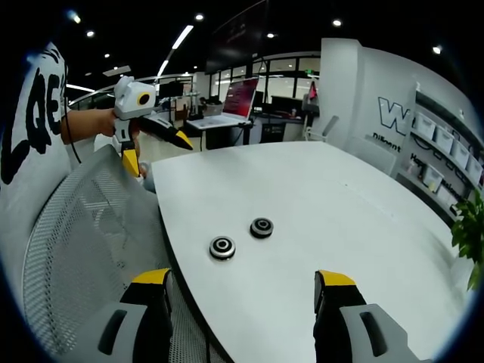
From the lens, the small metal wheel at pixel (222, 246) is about 24.8 cm away.
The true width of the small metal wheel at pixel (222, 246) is 4.1 cm.
